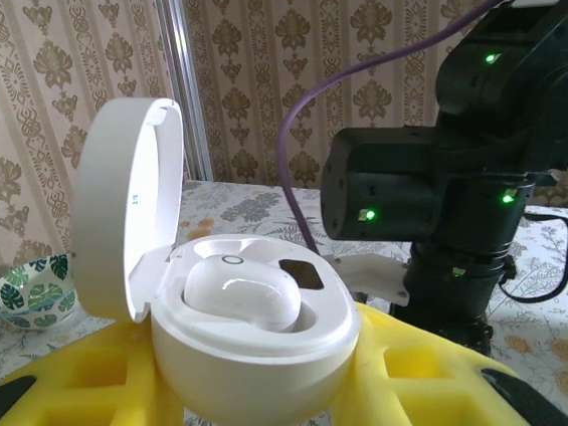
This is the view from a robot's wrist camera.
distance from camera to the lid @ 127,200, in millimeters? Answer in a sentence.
The distance from the camera to the lid @ 127,200 is 74 mm.
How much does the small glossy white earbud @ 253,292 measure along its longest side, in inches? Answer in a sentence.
Taking its longest dimension, the small glossy white earbud @ 253,292 measures about 0.9 in.
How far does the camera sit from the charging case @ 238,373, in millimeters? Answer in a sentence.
The depth of the charging case @ 238,373 is 66 mm.
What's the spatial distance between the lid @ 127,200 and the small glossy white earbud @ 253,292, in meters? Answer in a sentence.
The lid @ 127,200 and the small glossy white earbud @ 253,292 are 0.030 m apart.
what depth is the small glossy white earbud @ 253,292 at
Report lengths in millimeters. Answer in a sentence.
The small glossy white earbud @ 253,292 is at a depth of 78 mm.
